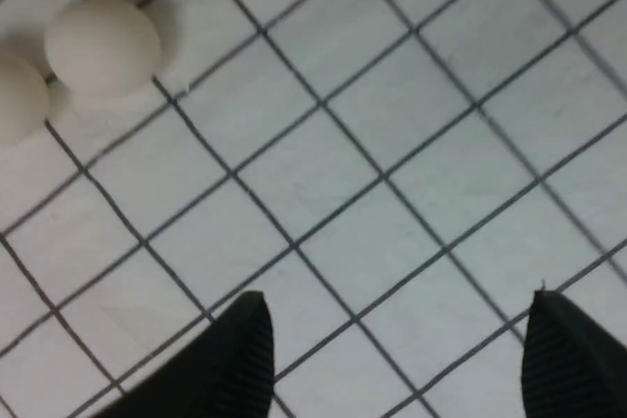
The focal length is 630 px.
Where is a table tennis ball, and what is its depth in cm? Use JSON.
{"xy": [101, 46], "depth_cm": 24.9}
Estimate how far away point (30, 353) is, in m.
0.28
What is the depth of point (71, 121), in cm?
28.1
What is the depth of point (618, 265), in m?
0.27
